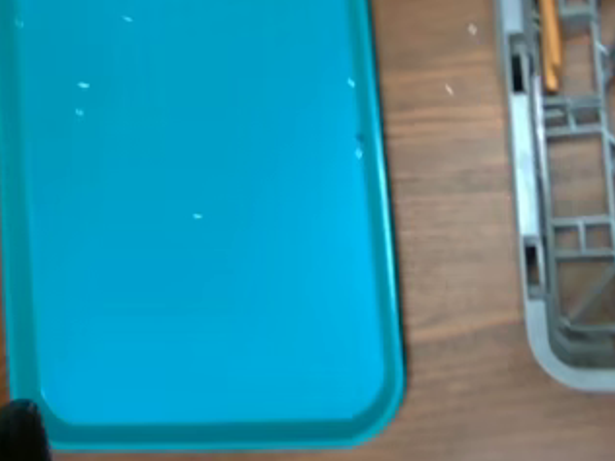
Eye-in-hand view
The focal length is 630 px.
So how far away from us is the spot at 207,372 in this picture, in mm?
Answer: 448 millimetres
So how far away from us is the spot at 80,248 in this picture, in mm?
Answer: 486 millimetres
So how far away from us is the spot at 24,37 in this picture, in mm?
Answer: 507 millimetres
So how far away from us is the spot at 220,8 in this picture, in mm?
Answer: 447 millimetres
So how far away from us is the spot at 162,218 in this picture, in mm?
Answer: 462 millimetres
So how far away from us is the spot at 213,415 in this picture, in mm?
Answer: 447 millimetres
